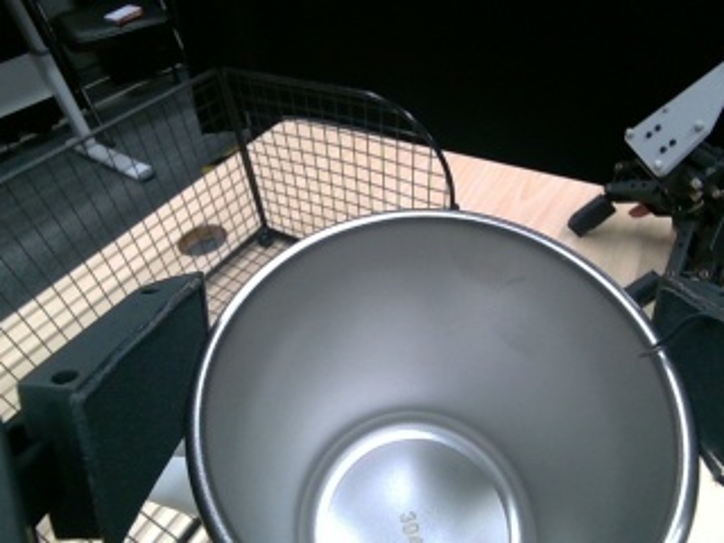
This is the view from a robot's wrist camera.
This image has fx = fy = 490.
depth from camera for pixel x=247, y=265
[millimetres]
460 millimeters.
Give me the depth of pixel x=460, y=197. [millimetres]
511 millimeters.
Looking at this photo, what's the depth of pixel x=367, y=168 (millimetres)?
569 millimeters.
